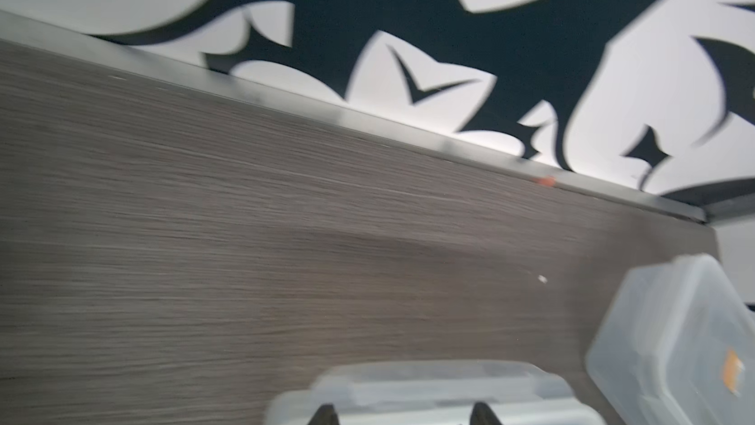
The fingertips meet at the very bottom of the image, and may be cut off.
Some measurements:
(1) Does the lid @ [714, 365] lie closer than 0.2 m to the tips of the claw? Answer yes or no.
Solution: no
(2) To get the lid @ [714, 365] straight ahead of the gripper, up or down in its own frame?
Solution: down
